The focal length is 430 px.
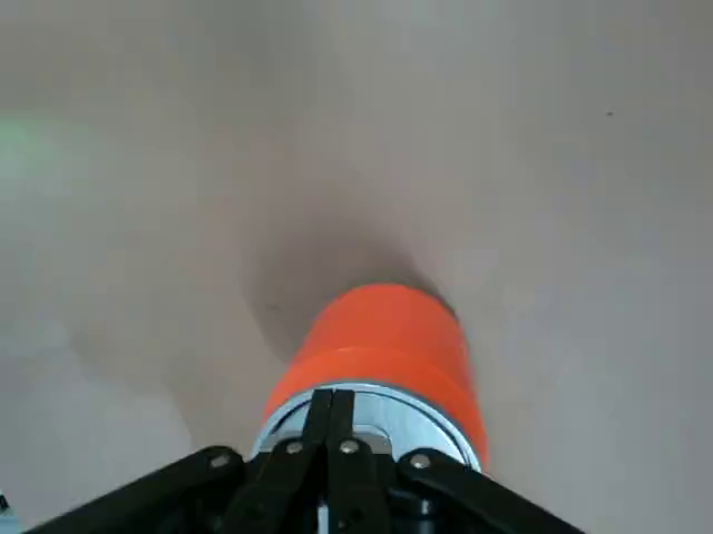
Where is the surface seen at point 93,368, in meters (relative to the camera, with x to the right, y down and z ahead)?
(-0.339, 0.122, 0.547)

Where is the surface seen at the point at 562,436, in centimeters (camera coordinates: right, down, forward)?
(23.3, 18.8, 49.2)

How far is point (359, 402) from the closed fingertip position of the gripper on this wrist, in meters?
0.114

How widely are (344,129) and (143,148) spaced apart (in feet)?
0.727

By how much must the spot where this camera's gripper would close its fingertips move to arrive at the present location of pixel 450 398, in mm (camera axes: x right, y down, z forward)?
(71, 34, 135)

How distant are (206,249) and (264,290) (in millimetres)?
79

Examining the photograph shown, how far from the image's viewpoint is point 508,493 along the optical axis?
0.304ft

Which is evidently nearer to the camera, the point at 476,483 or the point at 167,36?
the point at 476,483

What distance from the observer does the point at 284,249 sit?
1.552 ft

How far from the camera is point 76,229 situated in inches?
19.70

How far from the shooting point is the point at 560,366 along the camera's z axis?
0.470 m

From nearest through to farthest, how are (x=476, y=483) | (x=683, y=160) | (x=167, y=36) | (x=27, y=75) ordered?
(x=476, y=483) < (x=683, y=160) < (x=167, y=36) < (x=27, y=75)

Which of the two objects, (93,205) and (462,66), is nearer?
(462,66)

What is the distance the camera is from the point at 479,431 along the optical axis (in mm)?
305

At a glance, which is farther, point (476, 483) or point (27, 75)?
point (27, 75)

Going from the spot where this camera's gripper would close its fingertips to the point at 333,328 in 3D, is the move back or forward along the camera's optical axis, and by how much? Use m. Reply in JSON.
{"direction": "forward", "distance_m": 0.212}

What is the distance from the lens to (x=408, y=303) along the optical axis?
410 millimetres

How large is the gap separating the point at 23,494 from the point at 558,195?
31.98 inches

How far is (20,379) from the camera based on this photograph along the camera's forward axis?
22.36 inches

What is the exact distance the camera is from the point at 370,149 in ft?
1.427

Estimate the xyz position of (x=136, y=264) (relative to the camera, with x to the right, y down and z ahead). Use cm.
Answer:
(-25.8, -1.0, 50.0)

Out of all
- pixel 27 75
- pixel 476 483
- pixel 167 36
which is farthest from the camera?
pixel 27 75

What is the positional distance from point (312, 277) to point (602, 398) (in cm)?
34.7

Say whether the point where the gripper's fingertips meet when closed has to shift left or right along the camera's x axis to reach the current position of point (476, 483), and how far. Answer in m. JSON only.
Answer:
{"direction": "right", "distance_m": 0.035}

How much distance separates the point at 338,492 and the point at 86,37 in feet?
1.755

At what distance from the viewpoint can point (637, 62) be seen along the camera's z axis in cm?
38.7

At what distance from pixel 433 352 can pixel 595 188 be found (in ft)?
0.787
